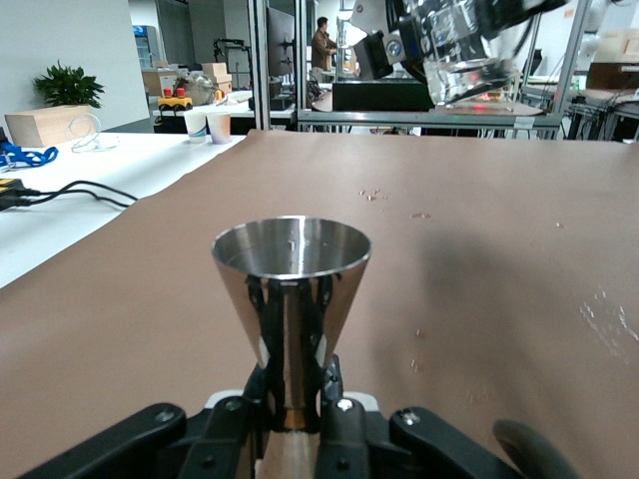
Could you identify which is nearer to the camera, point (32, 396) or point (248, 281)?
point (248, 281)

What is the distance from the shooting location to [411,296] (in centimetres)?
40.1

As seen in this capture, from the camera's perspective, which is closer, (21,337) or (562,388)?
(562,388)

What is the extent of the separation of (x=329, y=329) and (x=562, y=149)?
119.9 cm

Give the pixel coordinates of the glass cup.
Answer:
[467,63]

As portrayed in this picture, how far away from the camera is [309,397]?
123 millimetres

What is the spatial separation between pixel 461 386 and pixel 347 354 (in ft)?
0.299

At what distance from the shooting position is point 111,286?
1.362ft

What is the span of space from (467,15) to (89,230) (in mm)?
563

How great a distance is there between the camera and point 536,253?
491 mm

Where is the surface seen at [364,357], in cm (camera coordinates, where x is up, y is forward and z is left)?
(-9.4, 31.8, -3.5)

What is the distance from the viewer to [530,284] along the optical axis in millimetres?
422

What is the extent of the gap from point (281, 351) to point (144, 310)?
1.025 ft

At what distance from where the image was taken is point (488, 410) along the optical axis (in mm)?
270

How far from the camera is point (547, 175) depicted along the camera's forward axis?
2.703 feet

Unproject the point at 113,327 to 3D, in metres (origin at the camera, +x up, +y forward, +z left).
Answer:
(-0.077, 0.351, 0.191)

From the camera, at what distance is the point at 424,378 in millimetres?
298

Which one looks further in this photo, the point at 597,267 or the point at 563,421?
the point at 597,267
